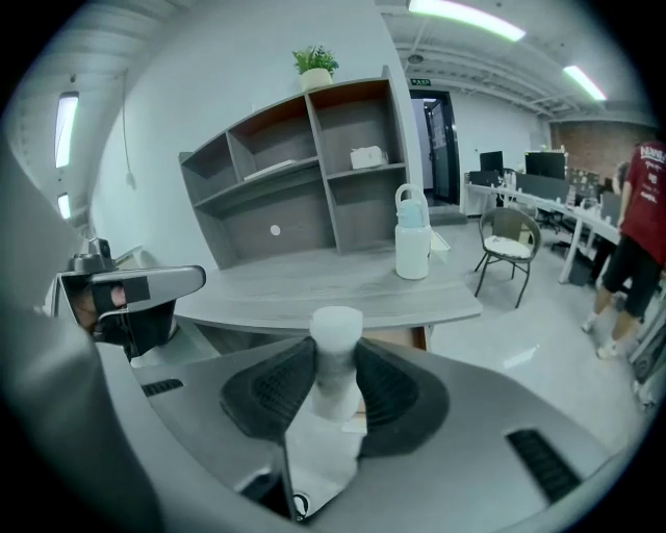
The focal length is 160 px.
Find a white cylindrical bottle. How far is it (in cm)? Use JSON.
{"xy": [412, 230], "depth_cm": 30.4}
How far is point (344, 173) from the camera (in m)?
0.42
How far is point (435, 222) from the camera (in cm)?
247.4
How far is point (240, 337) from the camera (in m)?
0.71
